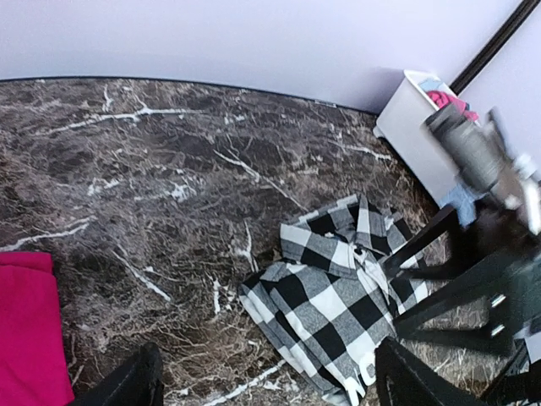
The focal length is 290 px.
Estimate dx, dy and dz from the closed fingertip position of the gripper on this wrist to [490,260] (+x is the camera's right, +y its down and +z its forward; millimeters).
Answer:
(116, -24, 25)

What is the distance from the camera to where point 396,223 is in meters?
0.418

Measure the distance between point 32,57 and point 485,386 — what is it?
105.6cm

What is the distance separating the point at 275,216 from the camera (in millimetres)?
407

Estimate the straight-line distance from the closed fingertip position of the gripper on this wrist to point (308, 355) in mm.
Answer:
203

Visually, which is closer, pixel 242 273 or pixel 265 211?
pixel 242 273

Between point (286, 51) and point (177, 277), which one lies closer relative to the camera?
point (177, 277)

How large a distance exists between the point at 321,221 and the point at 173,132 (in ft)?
0.840

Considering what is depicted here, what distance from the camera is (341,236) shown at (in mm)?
384

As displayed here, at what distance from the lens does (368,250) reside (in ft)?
1.236

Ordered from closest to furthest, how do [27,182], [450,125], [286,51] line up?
1. [450,125]
2. [27,182]
3. [286,51]

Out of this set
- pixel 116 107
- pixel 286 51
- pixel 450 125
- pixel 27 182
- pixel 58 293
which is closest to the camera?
pixel 450 125

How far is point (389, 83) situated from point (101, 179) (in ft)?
2.235

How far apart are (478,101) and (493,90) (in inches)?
2.50

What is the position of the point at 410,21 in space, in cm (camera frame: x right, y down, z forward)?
(32.3, -40.1, 49.3)

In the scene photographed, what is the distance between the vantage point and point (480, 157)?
12.9 cm

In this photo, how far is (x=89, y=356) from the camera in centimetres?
22.8

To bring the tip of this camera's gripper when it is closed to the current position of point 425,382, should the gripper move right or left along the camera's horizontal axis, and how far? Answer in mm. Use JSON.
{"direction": "right", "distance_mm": 41}

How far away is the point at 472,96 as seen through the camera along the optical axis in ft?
2.194

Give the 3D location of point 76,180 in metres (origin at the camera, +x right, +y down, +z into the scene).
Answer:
(-0.240, -0.030, 0.319)

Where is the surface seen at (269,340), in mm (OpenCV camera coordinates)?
(7, 150, 296)

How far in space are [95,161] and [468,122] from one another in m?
0.401

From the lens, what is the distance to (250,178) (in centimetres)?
42.8

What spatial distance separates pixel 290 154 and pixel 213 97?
174 mm

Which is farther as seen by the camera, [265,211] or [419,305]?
[265,211]

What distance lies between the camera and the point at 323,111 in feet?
2.000

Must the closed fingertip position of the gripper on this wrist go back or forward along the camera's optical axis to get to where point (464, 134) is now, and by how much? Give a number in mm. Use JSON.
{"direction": "forward", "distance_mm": 37}
